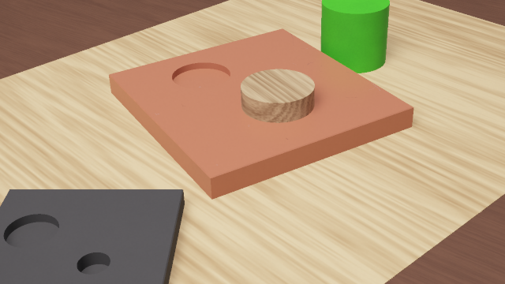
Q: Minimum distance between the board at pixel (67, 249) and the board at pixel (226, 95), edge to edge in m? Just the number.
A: 0.013
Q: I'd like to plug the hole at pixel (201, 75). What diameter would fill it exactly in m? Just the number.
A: 0.035
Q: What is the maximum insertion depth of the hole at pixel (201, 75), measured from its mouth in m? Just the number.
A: 0.004
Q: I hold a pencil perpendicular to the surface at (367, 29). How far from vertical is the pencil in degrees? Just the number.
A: 90
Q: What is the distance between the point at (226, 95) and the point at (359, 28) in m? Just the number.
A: 0.097
